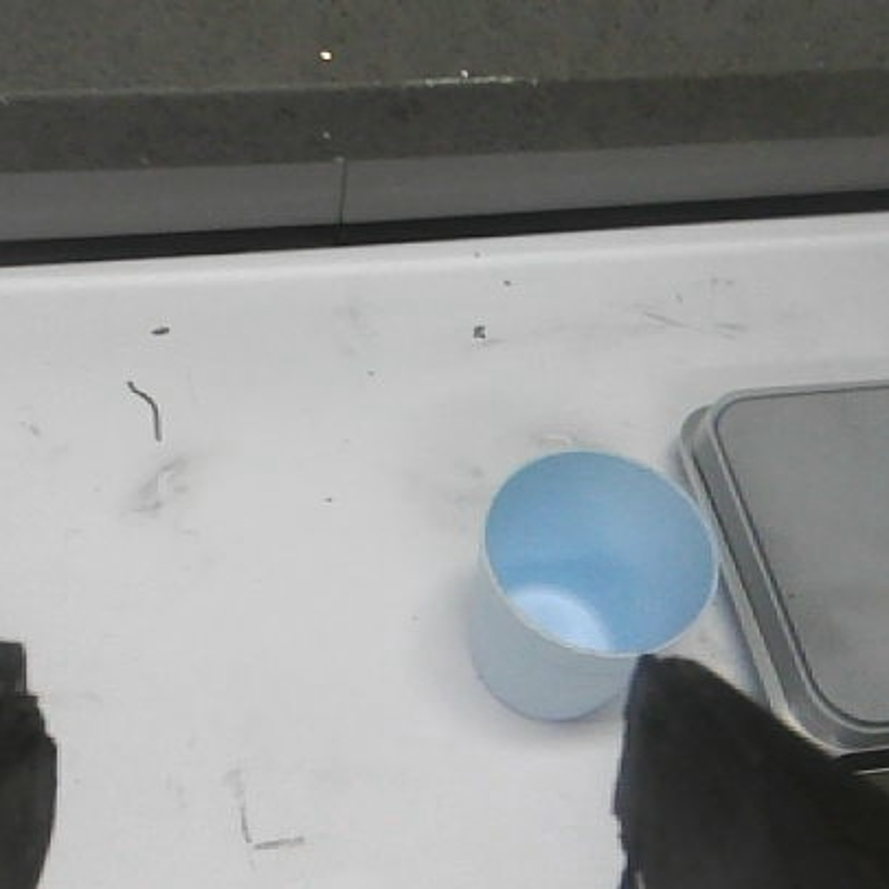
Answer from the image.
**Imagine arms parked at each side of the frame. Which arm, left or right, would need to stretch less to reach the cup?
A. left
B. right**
B

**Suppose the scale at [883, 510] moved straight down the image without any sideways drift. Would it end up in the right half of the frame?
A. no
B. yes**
B

